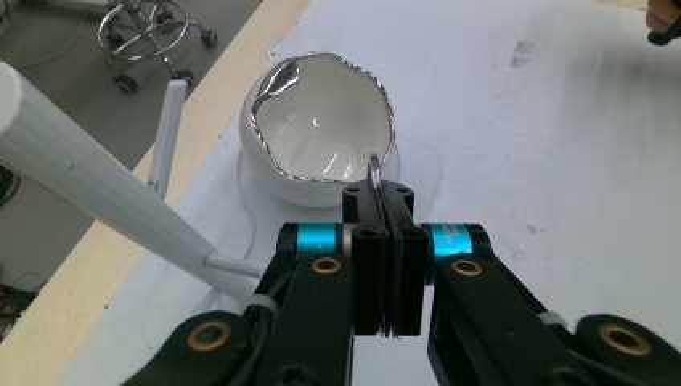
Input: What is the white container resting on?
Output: It is resting on the pale tabletop.
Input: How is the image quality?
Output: Fairly clear, slightly soft and grainy.
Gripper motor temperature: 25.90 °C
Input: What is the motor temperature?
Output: The gripper motor temperature is 25.90 °C.
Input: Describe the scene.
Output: A black robot gripper with blue bands reaches over a pale tabletop towards a rounded white container with a shiny, wavy rim. A white pole-like object stands on the left, and the wheeled base of a chair or stool is on the grey floor beyond the table. Part of a hand holding something dark shows at the top right.
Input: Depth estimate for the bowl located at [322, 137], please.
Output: 0.364 meters
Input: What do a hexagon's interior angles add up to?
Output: A hexagon's interior angles add up to 720 degrees.
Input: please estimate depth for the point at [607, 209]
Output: 0.350 meters
